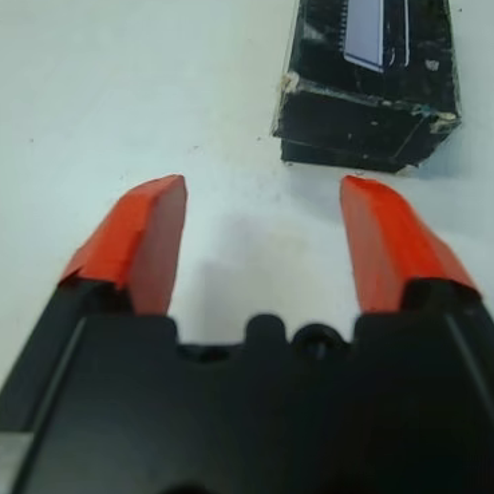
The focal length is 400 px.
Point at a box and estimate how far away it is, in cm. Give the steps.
Position in the image: (368, 82)
Opposite edges: (294, 25), (452, 54)
Size in pixels = √((452 − 294)² + (54 − 25)²) = 161 px
Real size ≈ 5.1 cm
Distance = focal length × real size / size in pixels = 400 × 5.1 / 161 = 12.7 cm
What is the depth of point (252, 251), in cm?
13.9
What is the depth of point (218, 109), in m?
0.173
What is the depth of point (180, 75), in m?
0.184
